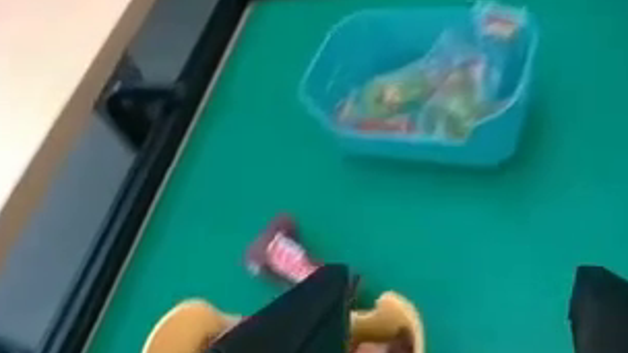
From where the camera is, is point 261,40 the more distant one compared to point 515,257? Answer: yes
What's the camera's distance to point 505,296 (cm)? Number only. Answer: 38.4
Tell me how far into the scene point 387,323 sits, measured from the camera. I need it in cm. Number only. Answer: 35.1
Can you tell how far point 418,269 is from the camera (cm)? Number only. Answer: 41.6
Less than 20 cm from the camera: is that where point 500,321 is? Answer: no
